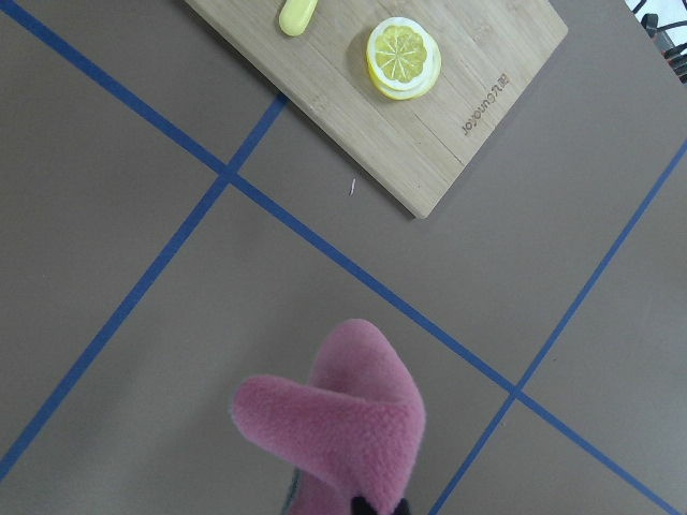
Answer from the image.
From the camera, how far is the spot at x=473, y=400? 21 inches
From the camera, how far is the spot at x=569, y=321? 22 inches
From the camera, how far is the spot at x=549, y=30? 19 inches
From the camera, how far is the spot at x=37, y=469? 16 inches
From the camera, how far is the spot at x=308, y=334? 18 inches
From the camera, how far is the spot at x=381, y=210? 18 inches
